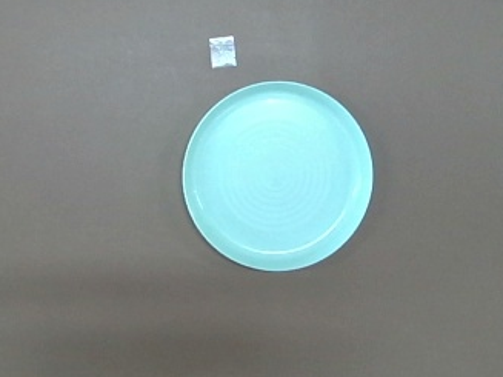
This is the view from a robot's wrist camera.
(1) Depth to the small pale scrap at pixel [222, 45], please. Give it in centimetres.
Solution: About 58.4 centimetres.
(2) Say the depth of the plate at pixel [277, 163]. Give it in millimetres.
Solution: About 588 millimetres.
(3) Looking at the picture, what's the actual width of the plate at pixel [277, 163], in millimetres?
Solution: About 186 millimetres.
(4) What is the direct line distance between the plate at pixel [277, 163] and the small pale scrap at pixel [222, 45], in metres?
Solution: About 0.128 metres.
